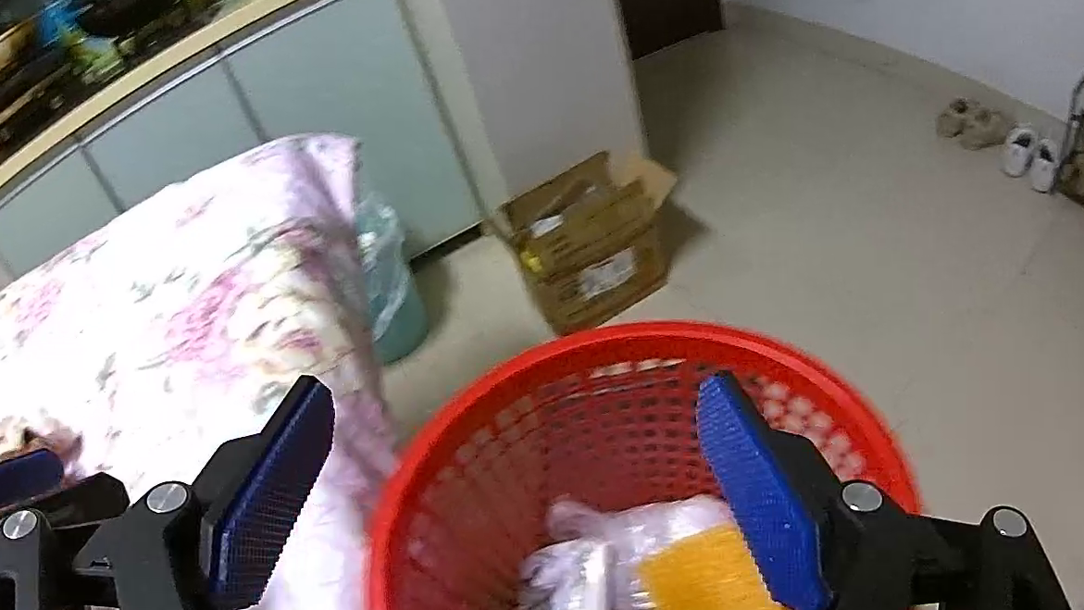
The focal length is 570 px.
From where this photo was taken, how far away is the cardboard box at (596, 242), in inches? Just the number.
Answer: 41.2
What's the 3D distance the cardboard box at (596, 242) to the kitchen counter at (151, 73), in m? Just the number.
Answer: 0.946
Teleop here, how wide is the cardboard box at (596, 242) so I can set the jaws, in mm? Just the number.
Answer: 295
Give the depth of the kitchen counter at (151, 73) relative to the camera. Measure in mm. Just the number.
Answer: 938
